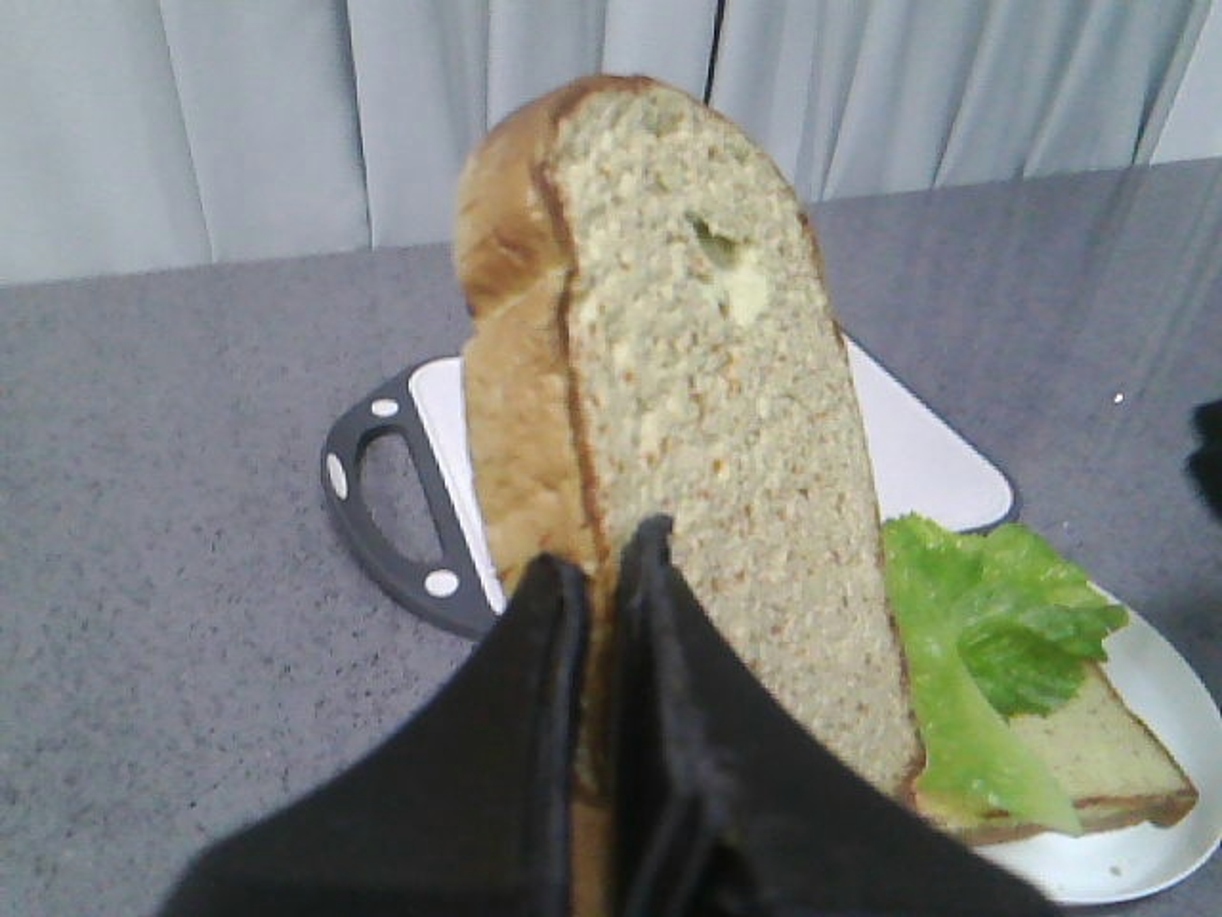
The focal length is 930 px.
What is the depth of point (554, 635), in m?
0.099
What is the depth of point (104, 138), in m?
0.619
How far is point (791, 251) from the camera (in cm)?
17.3
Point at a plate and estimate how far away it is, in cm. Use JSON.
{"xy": [1127, 864], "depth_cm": 34.9}
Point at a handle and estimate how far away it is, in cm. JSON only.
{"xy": [443, 591], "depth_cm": 43.3}
